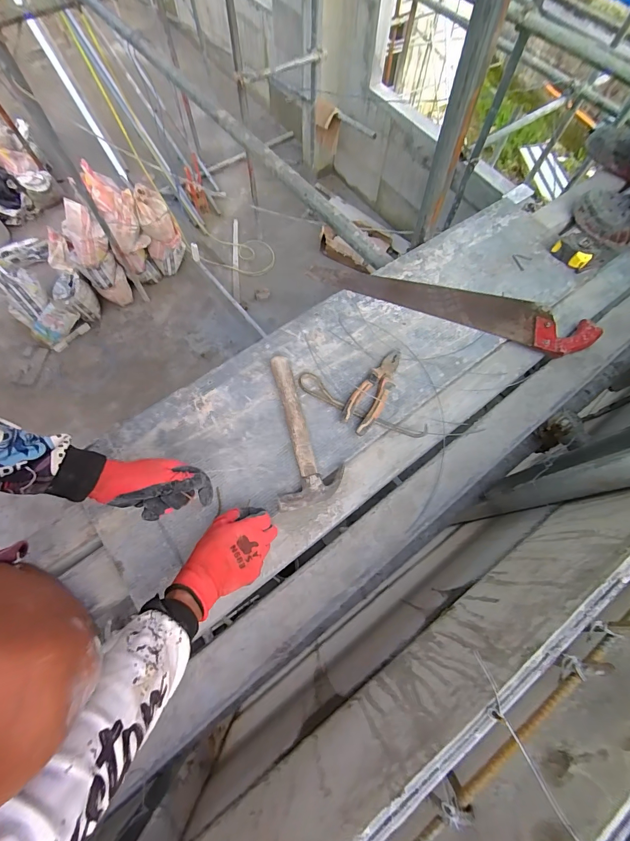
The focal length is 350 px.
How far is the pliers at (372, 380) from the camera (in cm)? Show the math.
Edges: (397, 350), (345, 422)
True size across the line of sight ≈ 16.2 cm
Size in pixels = √((397 − 345)² + (422 − 350)²) = 89 px
Distance = focal length × true size / size in pixels = 350 × 16.2 / 89 = 63.7 cm
